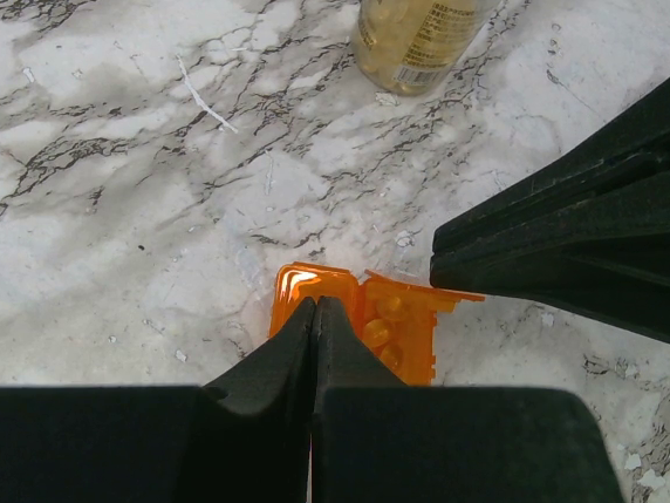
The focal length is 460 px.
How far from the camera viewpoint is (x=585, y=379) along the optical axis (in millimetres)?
195

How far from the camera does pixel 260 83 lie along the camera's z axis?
19.8 cm

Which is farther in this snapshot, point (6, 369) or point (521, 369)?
point (521, 369)

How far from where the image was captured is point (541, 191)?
4.06 inches

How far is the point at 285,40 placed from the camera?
20.7cm

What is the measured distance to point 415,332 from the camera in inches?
6.31

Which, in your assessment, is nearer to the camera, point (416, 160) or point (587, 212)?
point (587, 212)

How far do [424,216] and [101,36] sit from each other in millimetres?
153

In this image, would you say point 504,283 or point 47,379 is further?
point 47,379

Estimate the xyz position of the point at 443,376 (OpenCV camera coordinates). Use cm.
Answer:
(4.3, 4.9, 18.0)

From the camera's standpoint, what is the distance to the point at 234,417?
0.042 meters

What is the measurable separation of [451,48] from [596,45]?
12.9 cm

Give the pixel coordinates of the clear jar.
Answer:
(422,21)

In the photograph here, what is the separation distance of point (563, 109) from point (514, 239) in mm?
169

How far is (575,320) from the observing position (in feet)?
0.661

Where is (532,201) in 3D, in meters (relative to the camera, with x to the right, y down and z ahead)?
(0.045, -0.012, 0.104)

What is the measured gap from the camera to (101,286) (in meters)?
0.161
